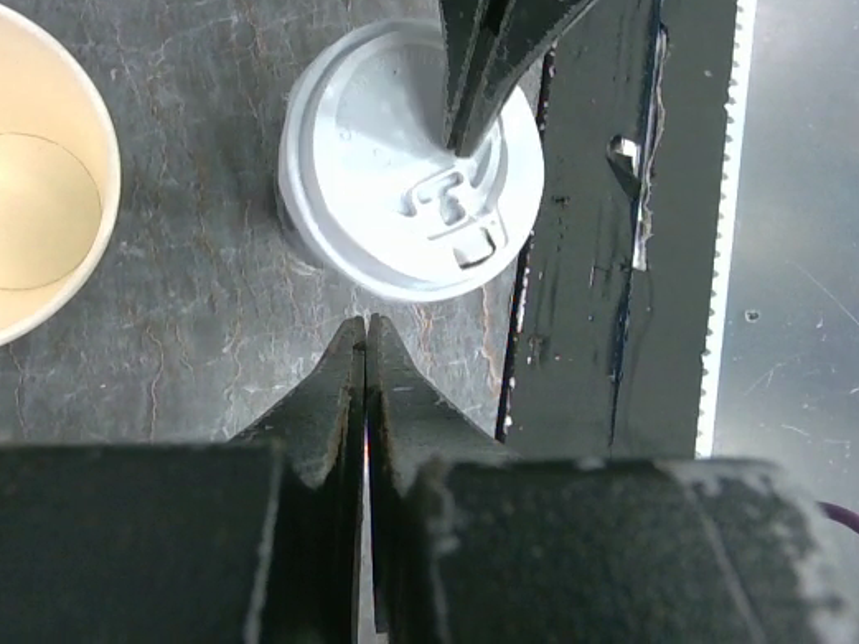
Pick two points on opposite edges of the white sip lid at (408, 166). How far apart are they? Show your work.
Physical size ≈ 8.5 cm
Endpoints: (299, 81), (517, 251)
Apparent size = √((517 - 299)² + (251 - 81)²) = 276 px
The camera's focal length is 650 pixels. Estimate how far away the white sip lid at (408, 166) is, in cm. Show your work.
Distance = focal length · physical size / apparent size = 650 · 8.5 / 276 = 20.0 cm
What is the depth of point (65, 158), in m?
0.252
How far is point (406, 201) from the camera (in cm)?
19.5
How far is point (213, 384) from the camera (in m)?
0.274
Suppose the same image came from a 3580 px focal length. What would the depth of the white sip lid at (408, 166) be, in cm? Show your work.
Distance = focal length · physical size / apparent size = 3580 · 8.5 / 276 = 110.3 cm
